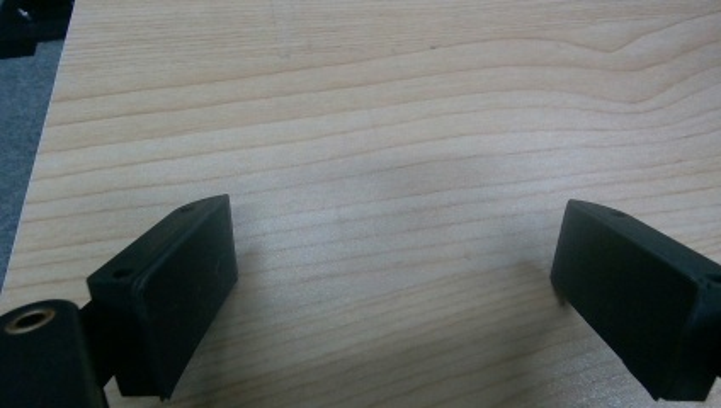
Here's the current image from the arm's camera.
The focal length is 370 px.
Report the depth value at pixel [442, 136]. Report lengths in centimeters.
Somewhere near 13.2 cm.
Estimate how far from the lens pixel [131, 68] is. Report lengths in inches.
Maybe 5.5 in.
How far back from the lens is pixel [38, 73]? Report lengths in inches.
37.2 in from the camera.
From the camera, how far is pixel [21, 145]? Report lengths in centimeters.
About 84.8 cm from the camera.
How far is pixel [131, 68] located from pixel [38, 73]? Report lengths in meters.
Around 1.134 m, point to point.
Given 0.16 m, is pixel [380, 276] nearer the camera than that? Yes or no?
yes
